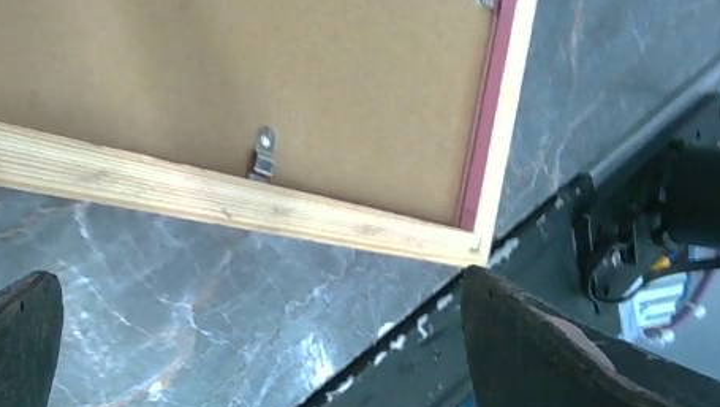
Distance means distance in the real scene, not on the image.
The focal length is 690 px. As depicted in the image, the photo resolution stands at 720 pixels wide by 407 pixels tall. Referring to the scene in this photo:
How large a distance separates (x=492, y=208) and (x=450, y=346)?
69mm

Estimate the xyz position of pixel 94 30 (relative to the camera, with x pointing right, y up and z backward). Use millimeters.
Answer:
(-75, 49, -186)

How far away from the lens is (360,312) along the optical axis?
0.921 ft

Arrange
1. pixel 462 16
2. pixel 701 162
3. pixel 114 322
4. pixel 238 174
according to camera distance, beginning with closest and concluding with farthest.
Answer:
pixel 114 322, pixel 238 174, pixel 462 16, pixel 701 162

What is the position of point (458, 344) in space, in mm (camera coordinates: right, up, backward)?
(45, -67, -333)

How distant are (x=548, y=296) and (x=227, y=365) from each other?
210 millimetres

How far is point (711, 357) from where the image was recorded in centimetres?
57.2

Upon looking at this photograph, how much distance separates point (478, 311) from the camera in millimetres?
139

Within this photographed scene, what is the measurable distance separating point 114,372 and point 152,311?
0.02m

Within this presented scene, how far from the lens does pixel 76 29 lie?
18.2 cm

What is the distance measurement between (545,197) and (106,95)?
250 millimetres

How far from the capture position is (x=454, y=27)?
302mm

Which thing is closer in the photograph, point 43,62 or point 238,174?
point 43,62

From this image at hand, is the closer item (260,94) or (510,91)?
(260,94)

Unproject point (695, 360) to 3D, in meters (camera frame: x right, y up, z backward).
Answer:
(0.248, -0.118, -0.548)

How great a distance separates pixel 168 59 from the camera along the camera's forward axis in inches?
8.04

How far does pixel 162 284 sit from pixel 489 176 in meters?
0.16

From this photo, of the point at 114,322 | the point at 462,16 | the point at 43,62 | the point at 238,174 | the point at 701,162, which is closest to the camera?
the point at 43,62

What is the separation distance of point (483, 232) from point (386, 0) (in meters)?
0.11

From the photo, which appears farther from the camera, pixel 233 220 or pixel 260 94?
pixel 260 94

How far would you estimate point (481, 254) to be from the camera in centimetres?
30.2

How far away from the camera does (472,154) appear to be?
31.1 cm

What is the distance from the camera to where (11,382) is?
111mm
